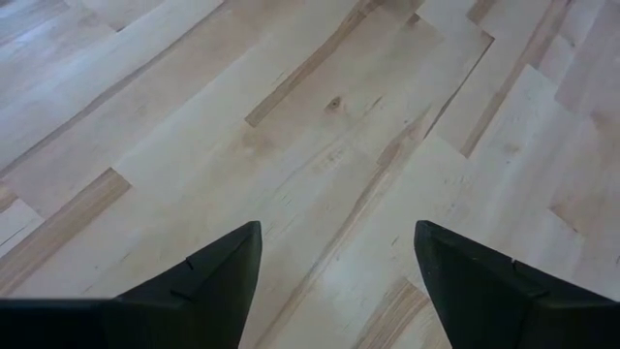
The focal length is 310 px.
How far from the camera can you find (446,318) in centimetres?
8.8

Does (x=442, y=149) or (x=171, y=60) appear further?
(x=442, y=149)

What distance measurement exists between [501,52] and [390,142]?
18.5 cm

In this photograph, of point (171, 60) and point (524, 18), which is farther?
point (524, 18)

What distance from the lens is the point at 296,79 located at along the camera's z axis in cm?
28.4

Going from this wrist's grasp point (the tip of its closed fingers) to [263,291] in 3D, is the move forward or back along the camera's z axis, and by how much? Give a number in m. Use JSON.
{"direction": "forward", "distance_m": 0.114}

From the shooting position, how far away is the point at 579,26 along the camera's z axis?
38.1 centimetres

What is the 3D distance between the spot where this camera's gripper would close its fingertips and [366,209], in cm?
15.2

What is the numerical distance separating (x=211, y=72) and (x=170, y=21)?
6.3cm

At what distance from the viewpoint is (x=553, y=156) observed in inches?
12.23

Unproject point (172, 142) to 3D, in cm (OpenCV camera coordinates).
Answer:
(-10.9, -2.8, 24.5)

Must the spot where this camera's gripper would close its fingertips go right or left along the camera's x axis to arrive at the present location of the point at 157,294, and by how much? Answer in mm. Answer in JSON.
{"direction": "left", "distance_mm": 39}

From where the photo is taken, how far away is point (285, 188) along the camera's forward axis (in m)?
0.25

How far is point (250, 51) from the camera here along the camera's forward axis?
11.17 inches

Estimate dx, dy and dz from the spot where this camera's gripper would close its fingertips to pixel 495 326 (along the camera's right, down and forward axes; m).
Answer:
(0.030, 0.013, -0.042)

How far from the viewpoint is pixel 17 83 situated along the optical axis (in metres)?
0.24

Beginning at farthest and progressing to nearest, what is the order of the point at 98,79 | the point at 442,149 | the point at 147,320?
the point at 442,149
the point at 98,79
the point at 147,320

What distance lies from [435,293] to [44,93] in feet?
0.98

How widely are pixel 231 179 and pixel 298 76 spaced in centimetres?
11.4

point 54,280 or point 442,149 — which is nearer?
point 54,280

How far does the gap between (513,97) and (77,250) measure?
0.41 metres

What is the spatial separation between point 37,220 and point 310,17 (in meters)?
0.28

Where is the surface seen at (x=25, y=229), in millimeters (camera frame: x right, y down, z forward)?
(-192, 35, 208)

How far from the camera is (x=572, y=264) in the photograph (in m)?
0.28

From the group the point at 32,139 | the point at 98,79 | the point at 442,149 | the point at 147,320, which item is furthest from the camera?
the point at 442,149

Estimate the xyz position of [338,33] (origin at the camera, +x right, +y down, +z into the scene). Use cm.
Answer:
(2.6, -14.2, 30.9)

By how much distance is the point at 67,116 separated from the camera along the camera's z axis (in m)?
0.24
